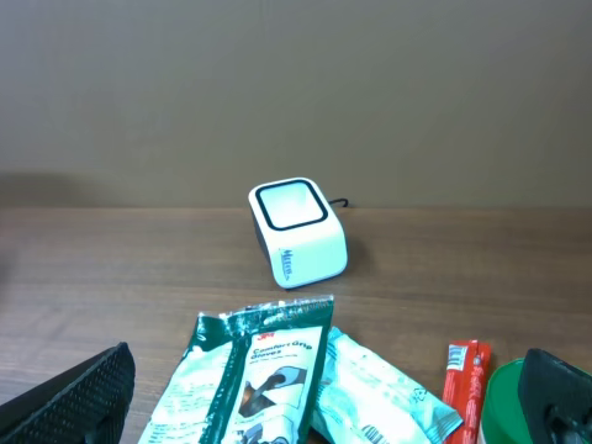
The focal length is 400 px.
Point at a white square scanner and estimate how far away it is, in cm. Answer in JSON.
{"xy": [296, 221], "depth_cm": 45.5}
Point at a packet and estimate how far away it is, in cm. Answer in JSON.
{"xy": [238, 398], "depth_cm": 28.5}
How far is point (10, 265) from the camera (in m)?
0.557
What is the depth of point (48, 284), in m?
0.503
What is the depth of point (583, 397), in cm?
7.2
